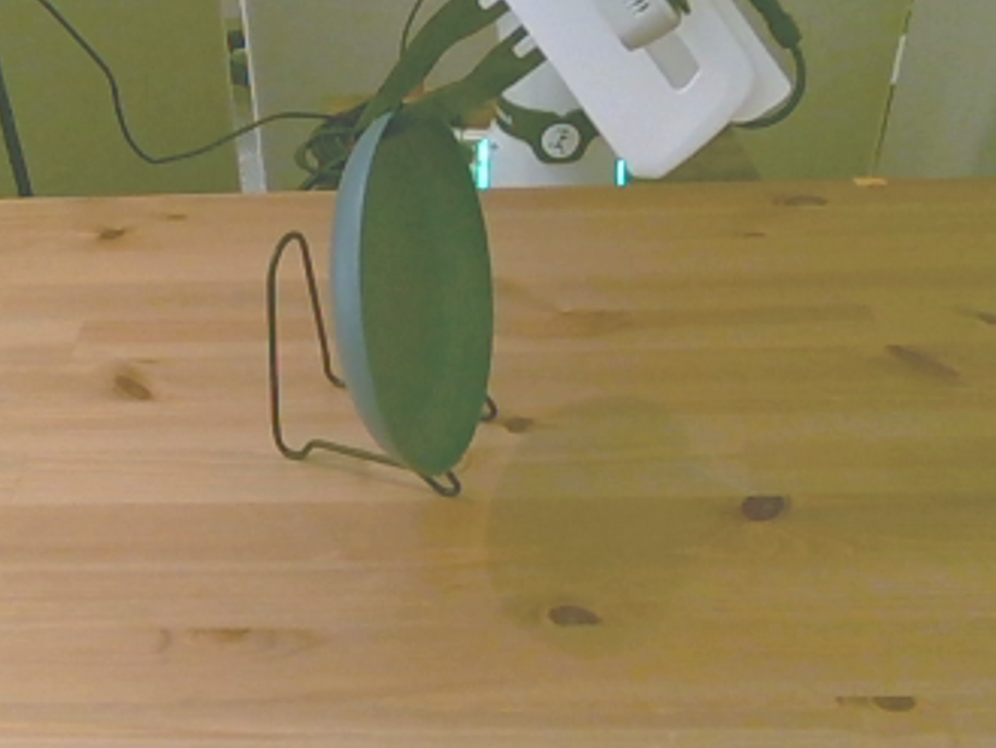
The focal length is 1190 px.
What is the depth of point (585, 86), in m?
0.55
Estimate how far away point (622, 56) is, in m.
0.54
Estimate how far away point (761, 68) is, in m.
0.52
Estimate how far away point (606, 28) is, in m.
0.53
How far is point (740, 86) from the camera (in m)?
0.52
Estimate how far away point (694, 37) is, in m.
0.52
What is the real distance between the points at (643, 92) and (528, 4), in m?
0.07
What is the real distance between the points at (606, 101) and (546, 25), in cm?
4.4
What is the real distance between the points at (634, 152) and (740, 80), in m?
0.06
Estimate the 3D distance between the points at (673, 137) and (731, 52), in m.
0.04
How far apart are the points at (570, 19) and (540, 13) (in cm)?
1.4
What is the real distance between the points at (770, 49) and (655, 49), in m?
0.05
